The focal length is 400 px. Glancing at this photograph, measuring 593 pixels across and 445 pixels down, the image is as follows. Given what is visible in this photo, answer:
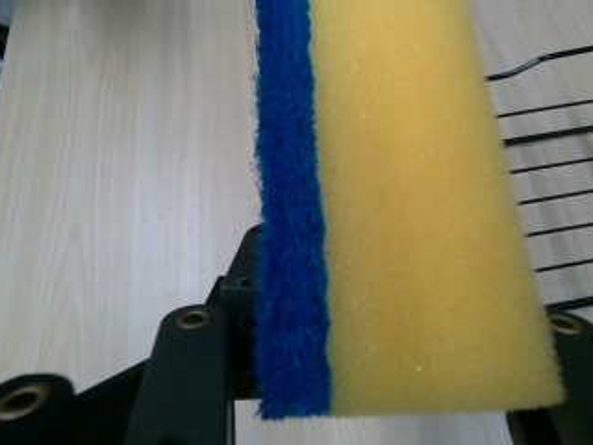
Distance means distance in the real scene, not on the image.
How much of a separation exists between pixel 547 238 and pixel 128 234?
25.1 cm

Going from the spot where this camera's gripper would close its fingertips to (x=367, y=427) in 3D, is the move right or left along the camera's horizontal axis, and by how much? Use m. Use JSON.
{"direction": "right", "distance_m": 0.023}

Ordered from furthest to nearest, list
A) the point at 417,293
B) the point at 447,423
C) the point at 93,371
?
the point at 93,371 → the point at 447,423 → the point at 417,293

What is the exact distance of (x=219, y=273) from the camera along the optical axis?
238 millimetres

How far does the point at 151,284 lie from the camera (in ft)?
0.79

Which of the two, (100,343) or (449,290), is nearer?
(449,290)

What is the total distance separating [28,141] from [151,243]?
12.6 cm

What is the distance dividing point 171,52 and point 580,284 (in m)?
0.32

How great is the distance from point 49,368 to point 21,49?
251 millimetres

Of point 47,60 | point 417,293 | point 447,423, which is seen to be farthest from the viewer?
point 47,60

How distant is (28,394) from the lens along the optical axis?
0.228ft

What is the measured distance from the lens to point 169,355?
74 millimetres

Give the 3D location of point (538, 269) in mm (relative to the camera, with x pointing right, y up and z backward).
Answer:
(136, -27, -220)

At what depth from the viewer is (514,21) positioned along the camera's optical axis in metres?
0.29

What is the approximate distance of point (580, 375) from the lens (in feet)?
0.21

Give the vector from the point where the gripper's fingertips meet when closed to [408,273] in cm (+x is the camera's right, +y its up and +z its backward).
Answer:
(0.4, 0.1, 5.1)

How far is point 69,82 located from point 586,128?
14.24 inches

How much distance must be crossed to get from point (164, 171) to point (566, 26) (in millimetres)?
303

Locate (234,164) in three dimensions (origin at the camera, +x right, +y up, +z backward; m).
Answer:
(-0.040, 0.038, -0.266)

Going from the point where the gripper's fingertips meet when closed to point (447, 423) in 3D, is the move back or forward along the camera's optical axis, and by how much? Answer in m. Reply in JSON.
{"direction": "forward", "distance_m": 0.086}

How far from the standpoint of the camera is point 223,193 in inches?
10.19

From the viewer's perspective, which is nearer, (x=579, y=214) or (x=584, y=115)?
(x=579, y=214)

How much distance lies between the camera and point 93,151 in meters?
0.28

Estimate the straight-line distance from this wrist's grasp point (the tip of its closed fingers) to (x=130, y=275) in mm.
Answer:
174

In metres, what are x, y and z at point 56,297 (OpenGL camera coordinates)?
(-0.142, -0.044, -0.242)

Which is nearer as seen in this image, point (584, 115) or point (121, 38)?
point (584, 115)

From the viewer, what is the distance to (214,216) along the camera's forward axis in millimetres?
253
